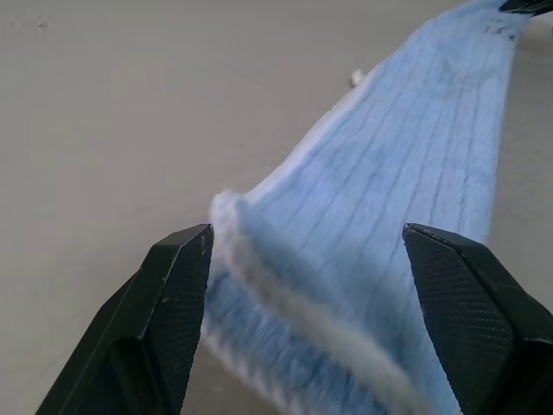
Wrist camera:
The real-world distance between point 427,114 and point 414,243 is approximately 12.2 centimetres.
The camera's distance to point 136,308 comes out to 6.2 centimetres.
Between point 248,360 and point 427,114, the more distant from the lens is point 427,114.
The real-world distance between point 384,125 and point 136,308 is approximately 15.7 centimetres.
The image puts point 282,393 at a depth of 8.8 centimetres.
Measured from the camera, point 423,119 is 18.9 centimetres away.
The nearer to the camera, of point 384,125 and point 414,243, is point 414,243.
